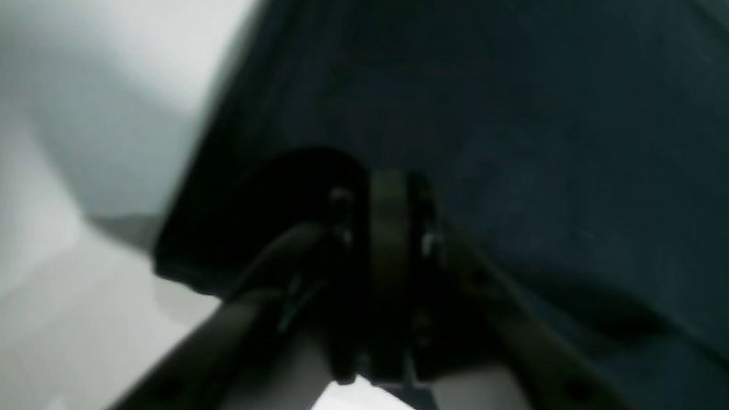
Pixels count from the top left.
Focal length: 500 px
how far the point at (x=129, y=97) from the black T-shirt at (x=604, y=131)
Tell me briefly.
Roughly 9.3 inches in a straight line.

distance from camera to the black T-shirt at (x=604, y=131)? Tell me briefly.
Maybe 10.8 inches.

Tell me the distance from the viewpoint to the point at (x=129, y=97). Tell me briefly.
Roughly 6.9 inches.

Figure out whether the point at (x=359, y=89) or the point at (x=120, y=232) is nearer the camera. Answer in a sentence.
The point at (x=120, y=232) is nearer.

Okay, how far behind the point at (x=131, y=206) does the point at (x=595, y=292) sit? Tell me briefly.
by 2.4 inches

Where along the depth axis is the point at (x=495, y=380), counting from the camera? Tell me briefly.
2.8 inches.

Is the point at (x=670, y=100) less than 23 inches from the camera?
Yep.

